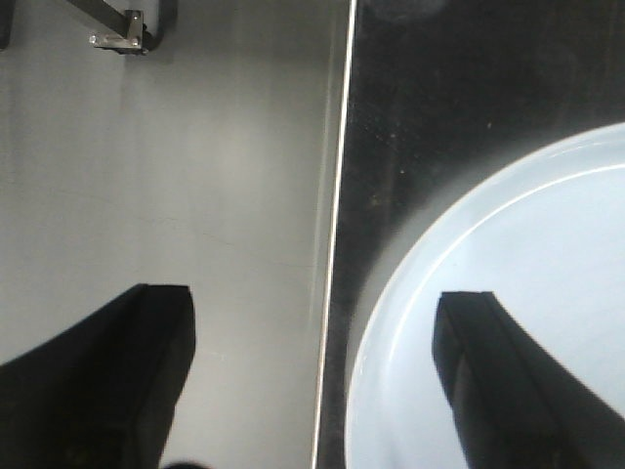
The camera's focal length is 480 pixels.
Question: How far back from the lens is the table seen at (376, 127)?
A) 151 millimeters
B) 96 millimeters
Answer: A

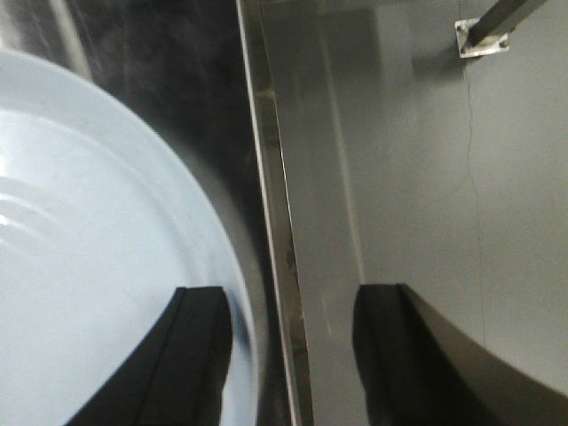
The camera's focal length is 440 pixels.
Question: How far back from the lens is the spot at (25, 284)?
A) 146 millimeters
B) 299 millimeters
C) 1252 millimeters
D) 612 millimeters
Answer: A

